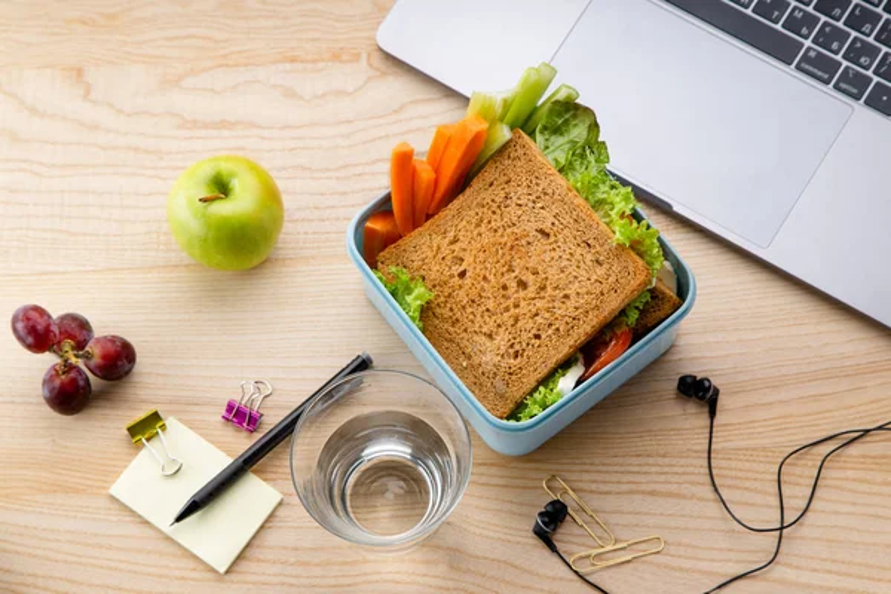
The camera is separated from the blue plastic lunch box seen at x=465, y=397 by 75 cm.
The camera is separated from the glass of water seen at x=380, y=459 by 79 cm.
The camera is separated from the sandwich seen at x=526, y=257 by 78 cm.
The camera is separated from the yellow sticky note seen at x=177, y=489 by 79 cm.
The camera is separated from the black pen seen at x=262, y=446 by 79 cm.
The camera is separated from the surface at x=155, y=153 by 85 cm.
